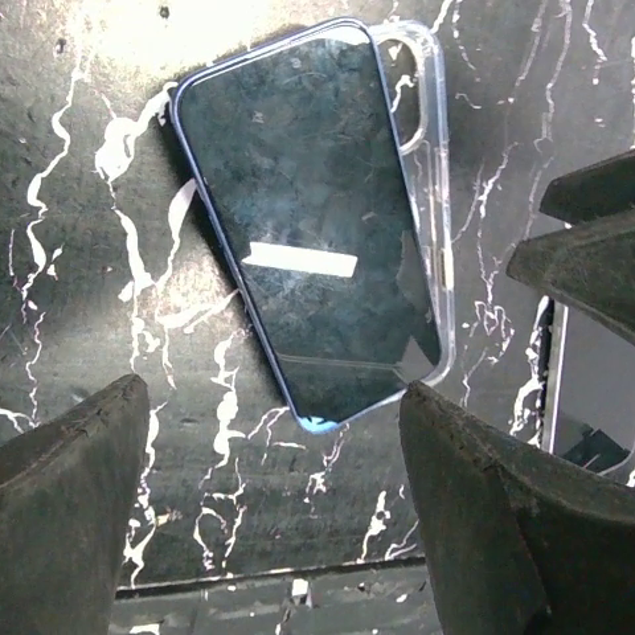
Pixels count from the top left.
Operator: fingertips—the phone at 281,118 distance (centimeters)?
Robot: roughly 9.0 centimeters
